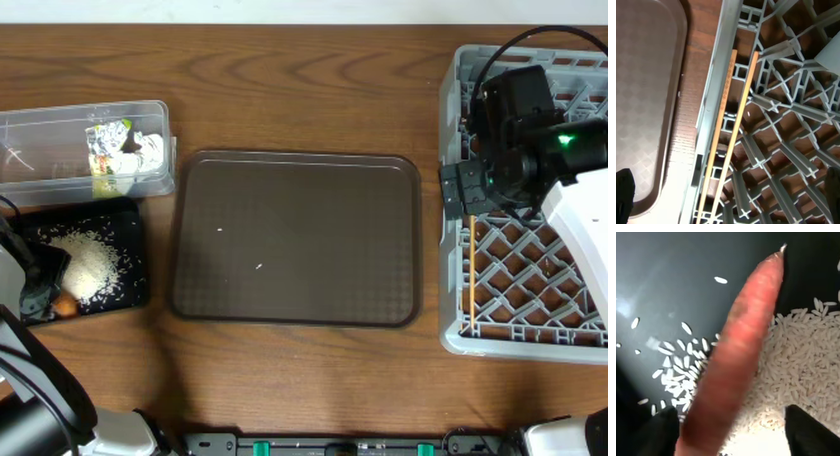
the wooden chopsticks @ column 739, row 118 camera depth - 250 mm
jaw tip to the grey rack @ column 795, row 124 distance - 207 mm
the wooden chopsticks @ column 739, row 118 left-right offset - 18 mm right
